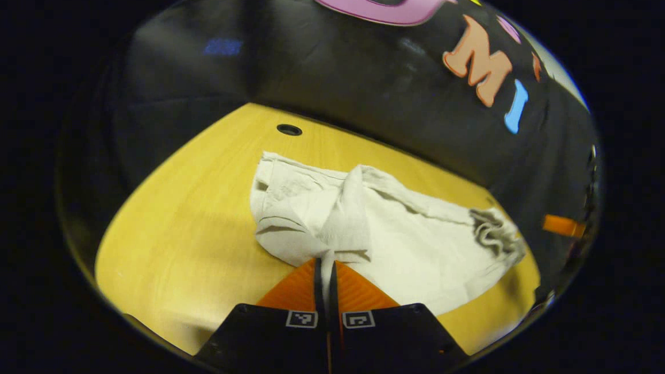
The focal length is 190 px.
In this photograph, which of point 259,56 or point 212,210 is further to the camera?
point 259,56

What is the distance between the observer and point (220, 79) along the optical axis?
0.29 m

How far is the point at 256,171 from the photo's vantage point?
0.20 m

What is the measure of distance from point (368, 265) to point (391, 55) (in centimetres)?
45.6

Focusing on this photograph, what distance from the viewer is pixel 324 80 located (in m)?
0.35

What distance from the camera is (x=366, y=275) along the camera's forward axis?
14.2cm

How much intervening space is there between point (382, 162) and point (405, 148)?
204 mm

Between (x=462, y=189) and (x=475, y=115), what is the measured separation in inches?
11.22

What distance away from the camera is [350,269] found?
0.404 ft

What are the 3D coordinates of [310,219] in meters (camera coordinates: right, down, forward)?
(-0.021, 0.035, 0.171)

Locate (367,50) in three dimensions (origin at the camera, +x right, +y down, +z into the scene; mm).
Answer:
(79, -340, 292)

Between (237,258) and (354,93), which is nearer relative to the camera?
(237,258)

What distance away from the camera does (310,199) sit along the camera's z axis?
191 mm

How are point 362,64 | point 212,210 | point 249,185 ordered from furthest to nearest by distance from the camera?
point 362,64 > point 249,185 > point 212,210

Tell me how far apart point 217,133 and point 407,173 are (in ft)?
1.28

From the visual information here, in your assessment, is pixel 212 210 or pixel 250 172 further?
pixel 250 172

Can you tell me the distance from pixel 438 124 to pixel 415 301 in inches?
20.55

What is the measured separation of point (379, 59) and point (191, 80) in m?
0.43

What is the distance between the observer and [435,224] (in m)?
0.25

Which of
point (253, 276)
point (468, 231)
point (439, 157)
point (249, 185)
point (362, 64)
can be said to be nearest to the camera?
point (253, 276)

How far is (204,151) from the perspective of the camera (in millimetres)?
200

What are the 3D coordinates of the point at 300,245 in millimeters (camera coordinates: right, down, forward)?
(-25, 53, 138)

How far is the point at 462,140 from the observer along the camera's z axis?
49.9cm
